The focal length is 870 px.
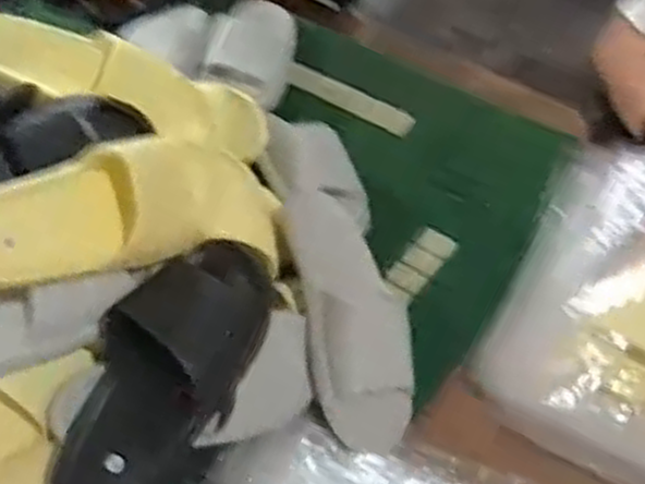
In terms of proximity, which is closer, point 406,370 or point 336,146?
point 406,370

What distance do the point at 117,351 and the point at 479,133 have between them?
0.556m

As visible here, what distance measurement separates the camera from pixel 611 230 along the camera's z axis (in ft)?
3.015

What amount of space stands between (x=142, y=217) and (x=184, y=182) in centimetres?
5.2

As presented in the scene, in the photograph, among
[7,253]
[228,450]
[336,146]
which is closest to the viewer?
[7,253]

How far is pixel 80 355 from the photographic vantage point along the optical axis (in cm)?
73.6

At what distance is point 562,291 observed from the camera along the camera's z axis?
0.905 metres

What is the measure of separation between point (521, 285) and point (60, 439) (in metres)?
0.507

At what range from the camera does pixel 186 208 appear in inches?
29.35

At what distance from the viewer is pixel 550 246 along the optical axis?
38.37 inches

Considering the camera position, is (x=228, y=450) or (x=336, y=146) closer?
(x=228, y=450)

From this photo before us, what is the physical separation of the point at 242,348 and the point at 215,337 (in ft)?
0.092

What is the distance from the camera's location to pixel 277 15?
1135 mm

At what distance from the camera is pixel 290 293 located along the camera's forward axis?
86.2 centimetres

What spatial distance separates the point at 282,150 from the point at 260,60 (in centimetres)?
19.5

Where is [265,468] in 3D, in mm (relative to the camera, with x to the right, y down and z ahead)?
(-52, 204, 774)

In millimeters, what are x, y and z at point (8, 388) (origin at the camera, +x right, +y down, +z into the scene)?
(-275, 129, 723)

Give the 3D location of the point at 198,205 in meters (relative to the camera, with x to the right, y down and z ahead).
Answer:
(-0.110, -0.032, 0.756)

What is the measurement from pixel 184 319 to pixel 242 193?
0.175m

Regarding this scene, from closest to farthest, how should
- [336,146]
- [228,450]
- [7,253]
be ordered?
[7,253], [228,450], [336,146]

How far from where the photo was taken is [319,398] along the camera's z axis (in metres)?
0.796

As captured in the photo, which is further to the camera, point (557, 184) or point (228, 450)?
point (557, 184)

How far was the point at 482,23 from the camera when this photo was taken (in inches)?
84.88
